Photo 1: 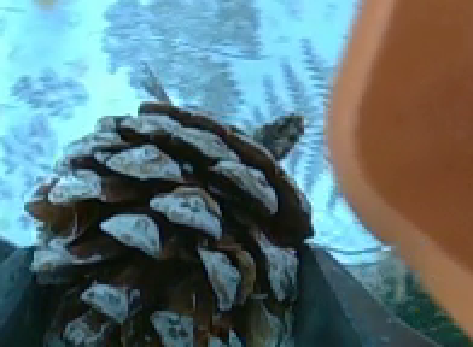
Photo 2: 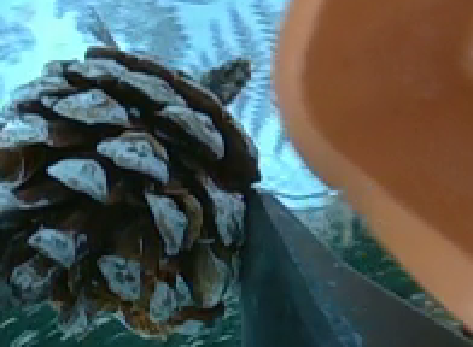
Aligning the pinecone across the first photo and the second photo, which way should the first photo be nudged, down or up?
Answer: Up
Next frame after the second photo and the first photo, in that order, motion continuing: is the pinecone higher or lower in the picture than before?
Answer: Lower
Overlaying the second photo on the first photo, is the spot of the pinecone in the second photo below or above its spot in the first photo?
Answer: Above
